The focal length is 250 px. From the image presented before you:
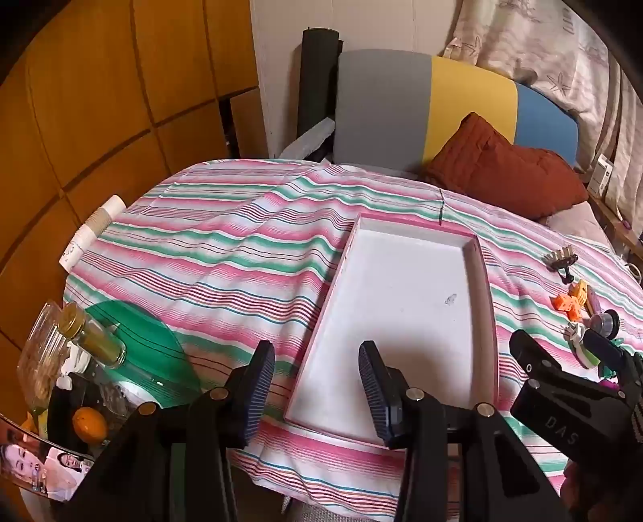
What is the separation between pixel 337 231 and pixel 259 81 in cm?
127.0

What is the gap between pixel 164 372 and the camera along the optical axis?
0.780 feet

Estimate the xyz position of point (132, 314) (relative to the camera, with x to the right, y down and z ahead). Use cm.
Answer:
(-27.5, 5.1, 29.3)

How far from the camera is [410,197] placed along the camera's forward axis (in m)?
0.43

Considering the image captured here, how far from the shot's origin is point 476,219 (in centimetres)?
38.8

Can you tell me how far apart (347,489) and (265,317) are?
20.7cm

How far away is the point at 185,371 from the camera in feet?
0.78

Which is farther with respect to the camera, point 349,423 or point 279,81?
point 279,81

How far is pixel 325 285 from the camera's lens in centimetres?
30.0

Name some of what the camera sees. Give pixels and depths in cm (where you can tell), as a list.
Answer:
- glass jar [39,352]
- spice jar [94,336]
- green plate [140,342]: 26.3 cm
- orange fruit [89,423]

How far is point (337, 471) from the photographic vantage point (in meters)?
0.17

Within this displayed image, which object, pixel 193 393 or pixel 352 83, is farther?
pixel 352 83

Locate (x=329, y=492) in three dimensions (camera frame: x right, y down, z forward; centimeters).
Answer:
(1.2, 18.8, 15.9)

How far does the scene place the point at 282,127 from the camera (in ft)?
4.08

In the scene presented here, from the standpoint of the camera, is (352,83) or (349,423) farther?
(352,83)

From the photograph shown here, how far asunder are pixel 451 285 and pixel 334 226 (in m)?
0.19

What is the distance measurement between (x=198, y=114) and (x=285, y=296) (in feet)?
3.04

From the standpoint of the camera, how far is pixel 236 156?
1076mm
